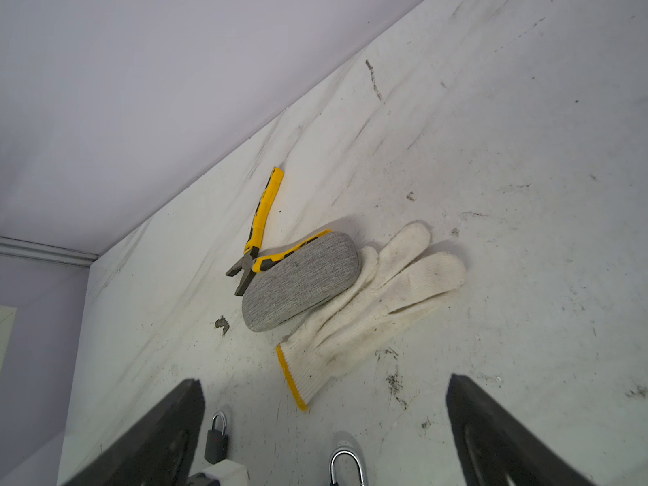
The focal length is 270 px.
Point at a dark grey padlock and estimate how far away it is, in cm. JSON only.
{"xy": [217, 444], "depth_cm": 32.8}
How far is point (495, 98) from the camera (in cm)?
25.9
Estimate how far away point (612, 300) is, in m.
0.185
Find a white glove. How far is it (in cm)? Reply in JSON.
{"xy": [395, 294], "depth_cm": 24.5}
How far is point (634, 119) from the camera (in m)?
0.202
